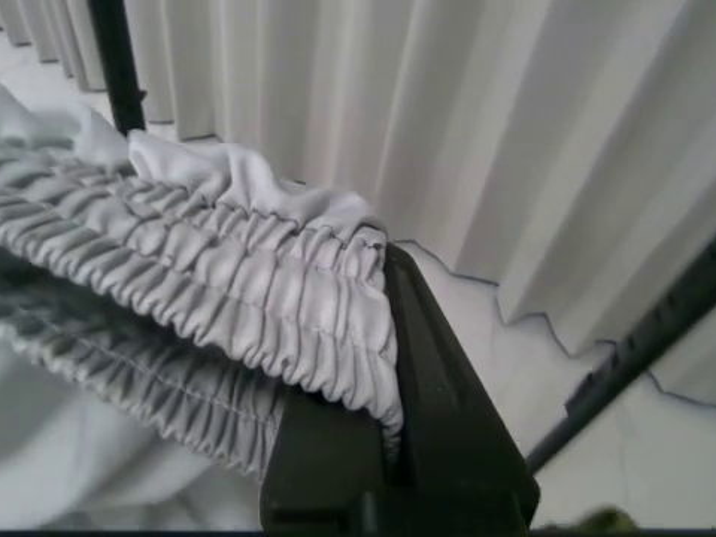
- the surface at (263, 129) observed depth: 137.6 cm.
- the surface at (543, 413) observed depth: 109.3 cm.
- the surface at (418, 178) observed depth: 125.0 cm.
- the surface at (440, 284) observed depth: 132.1 cm.
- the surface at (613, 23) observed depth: 85.9 cm.
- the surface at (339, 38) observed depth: 117.0 cm.
